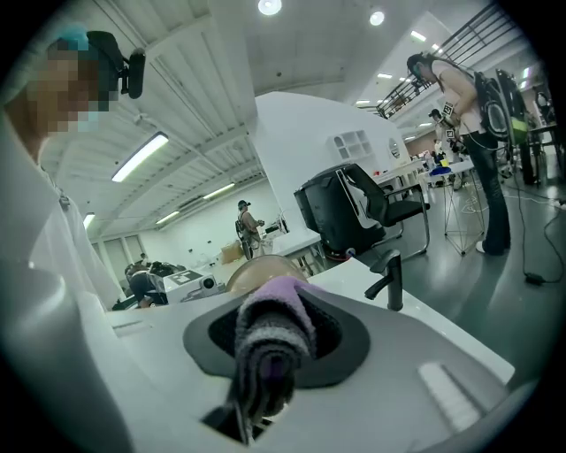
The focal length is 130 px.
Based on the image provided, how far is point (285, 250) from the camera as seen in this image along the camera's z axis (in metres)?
1.19

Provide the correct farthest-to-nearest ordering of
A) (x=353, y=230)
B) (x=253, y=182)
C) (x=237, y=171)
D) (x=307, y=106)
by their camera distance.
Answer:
(x=253, y=182) > (x=237, y=171) > (x=307, y=106) > (x=353, y=230)

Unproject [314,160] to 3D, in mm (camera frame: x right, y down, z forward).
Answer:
(721, -1267, 2566)

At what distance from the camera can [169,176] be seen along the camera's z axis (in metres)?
2.29

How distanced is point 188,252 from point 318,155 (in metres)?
5.93

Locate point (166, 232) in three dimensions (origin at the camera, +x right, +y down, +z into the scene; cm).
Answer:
(-496.0, 44.5, 488.6)

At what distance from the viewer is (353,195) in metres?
1.40

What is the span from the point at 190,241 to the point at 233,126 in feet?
15.78

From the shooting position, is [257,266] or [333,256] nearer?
[257,266]

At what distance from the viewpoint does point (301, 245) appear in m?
1.18

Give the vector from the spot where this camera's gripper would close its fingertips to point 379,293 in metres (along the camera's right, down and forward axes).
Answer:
(0.337, 0.181, 0.243)

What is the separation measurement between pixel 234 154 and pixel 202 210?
2933mm

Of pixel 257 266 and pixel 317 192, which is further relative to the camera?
pixel 317 192

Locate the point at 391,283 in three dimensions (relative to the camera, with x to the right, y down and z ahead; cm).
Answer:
(27.5, 15.1, 25.6)

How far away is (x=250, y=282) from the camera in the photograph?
0.13m

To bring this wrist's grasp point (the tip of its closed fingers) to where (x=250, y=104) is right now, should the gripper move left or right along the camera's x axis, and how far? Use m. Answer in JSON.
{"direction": "left", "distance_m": 0.385}

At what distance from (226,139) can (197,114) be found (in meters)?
0.76

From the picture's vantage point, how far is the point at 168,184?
286.6cm

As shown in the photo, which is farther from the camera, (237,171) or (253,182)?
(253,182)

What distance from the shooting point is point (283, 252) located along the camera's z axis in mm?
1187

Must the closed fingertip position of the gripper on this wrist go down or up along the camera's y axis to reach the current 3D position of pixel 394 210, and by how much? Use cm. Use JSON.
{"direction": "up", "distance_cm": 16.6}

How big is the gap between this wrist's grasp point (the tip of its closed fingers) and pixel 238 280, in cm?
4.7

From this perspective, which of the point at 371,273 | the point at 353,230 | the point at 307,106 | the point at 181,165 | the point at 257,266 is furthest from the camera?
the point at 307,106

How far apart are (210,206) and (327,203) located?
15.756 feet

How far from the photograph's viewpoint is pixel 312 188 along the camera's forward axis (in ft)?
5.01

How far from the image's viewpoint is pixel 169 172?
2217 mm

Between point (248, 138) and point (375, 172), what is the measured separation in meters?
2.98
